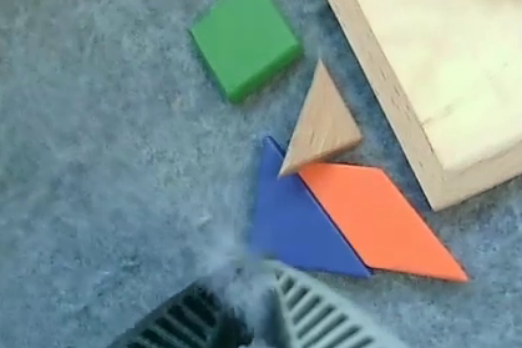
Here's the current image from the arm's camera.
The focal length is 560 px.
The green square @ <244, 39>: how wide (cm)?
3.5 centimeters
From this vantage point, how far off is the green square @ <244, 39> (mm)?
220 millimeters
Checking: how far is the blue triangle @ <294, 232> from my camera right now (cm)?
20.5 centimeters
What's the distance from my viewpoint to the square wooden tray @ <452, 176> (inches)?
7.5 inches
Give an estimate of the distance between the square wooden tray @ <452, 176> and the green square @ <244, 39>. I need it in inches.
3.7 inches
